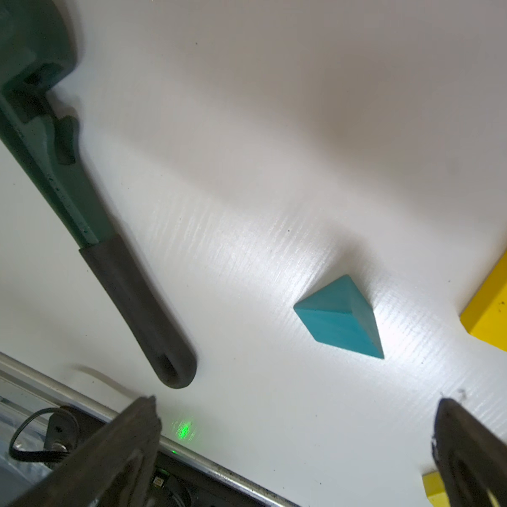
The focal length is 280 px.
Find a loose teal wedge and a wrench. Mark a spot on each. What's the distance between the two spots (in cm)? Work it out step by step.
Loose teal wedge: pixel (339, 318), depth ≈ 14.1 cm
Wrench: pixel (66, 175), depth ≈ 15.2 cm
Gap in the image plane ≈ 16.0 cm
Depth gap = 15.2 − 14.1 = 1.1 cm
Distance = √(gap in the image plane² + depth gap²) = √(16.0² + 1.1²) = 16.0 cm
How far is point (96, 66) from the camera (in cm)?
14.5
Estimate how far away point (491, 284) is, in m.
0.148
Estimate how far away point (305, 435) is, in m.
0.211
